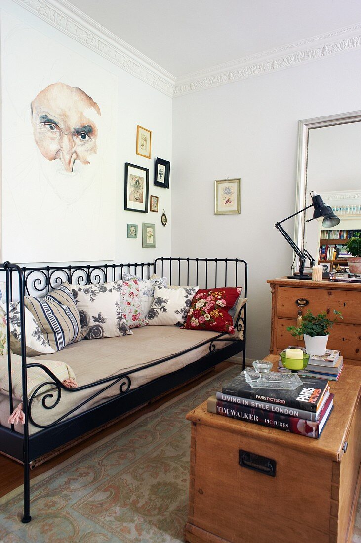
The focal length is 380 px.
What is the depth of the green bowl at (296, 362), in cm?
167.3
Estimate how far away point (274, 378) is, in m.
1.428
